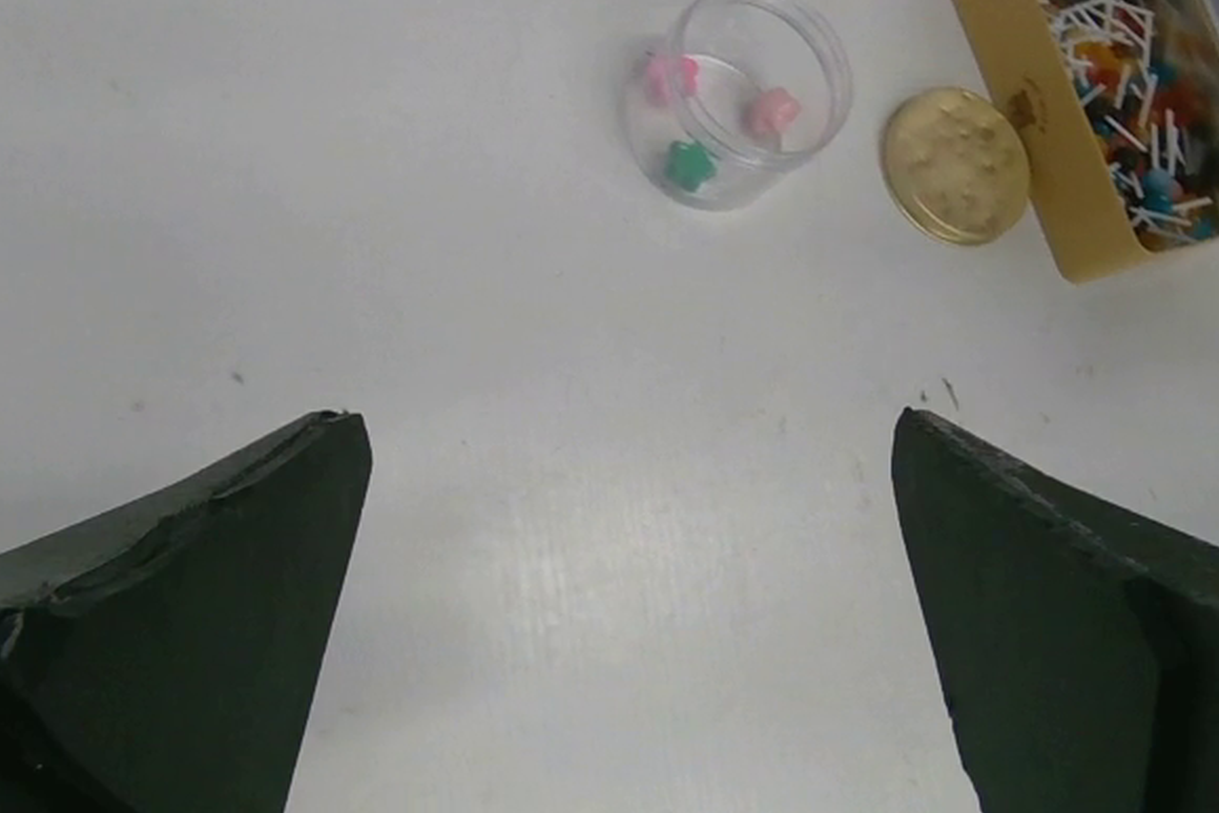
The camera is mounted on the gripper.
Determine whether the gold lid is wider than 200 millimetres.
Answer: nope
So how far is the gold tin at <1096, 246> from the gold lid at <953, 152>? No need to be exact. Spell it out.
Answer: eighty-five millimetres
